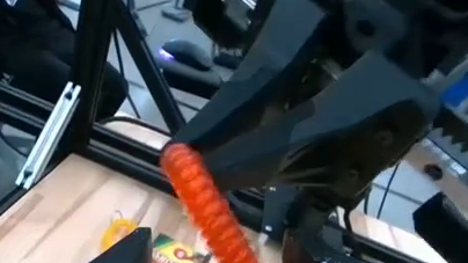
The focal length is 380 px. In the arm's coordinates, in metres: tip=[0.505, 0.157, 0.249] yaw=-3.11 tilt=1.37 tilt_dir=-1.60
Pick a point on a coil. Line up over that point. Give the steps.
Coil: pixel (216, 225)
Going straight down, the gripper lands at: (219, 243)
Error right in the image ≈ -0.004 m
Error up in the image ≈ -0.003 m
Image right, in the arm's axes = (cos(yaw), sin(yaw)) = (cos(-3.11), sin(-3.11)) = (-1.000, -0.032)
Image up, in the arm's axes = (-sin(yaw), cos(yaw)) = (0.032, -1.000)
Move = error right × image right + error up × image up = -0.004 × (-1.000, -0.032) + (-0.003) × (0.032, -1.000) = (0.004, 0.003) m
Target = tip + move = (0.505, 0.157) + (0.004, 0.003) = (0.509, 0.160) m
Length of the move = √(0.004² + 0.003²) = 0.005 m
Lined up before the move (within 0.02 m)? 0.005 < 0.02, so yes
